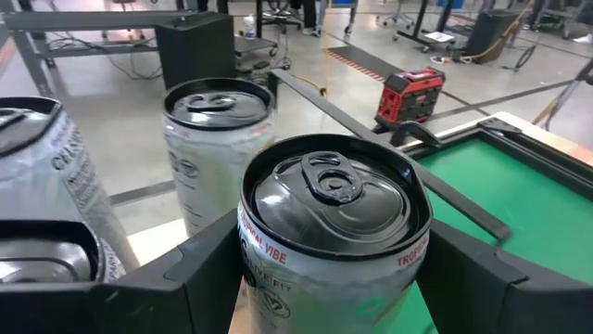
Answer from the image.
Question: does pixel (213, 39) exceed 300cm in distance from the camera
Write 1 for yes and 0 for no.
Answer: 0

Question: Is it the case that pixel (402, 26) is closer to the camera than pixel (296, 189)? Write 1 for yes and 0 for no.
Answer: 0

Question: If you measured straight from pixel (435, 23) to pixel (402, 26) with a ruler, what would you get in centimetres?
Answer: 48.2cm

